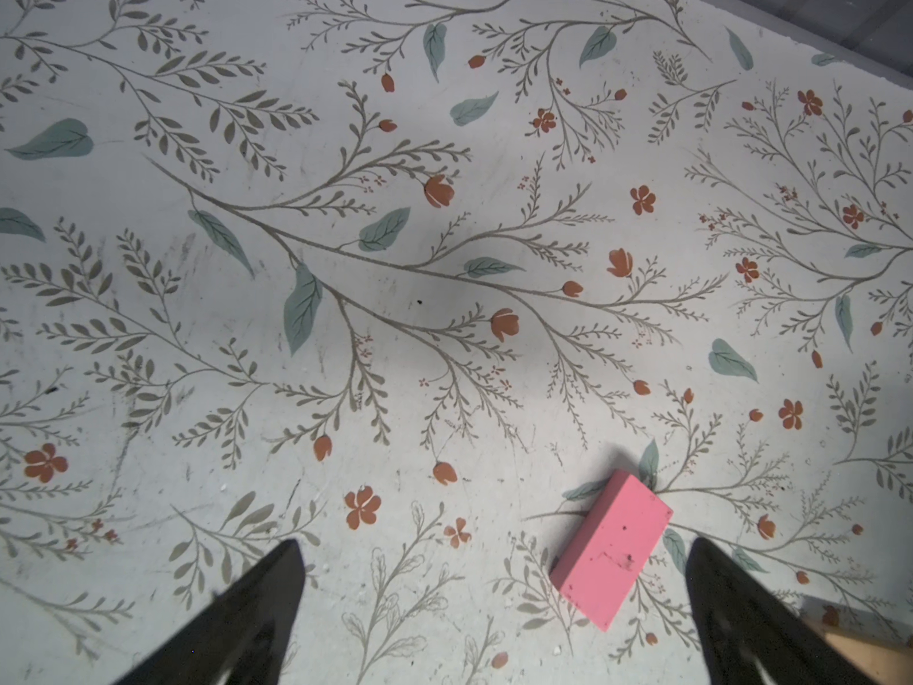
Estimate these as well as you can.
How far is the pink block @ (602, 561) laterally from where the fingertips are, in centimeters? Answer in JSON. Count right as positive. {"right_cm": 5.1}
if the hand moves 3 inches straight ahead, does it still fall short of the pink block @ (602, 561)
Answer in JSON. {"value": false}
